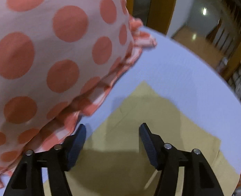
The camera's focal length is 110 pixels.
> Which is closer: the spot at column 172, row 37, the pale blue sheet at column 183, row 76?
pale blue sheet at column 183, row 76
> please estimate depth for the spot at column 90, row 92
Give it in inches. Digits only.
6.0
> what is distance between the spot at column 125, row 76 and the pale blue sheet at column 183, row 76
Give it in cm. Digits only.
11.8
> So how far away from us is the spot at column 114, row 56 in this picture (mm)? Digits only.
135
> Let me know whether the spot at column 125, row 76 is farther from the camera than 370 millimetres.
No.
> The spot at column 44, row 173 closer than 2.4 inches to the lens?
No.
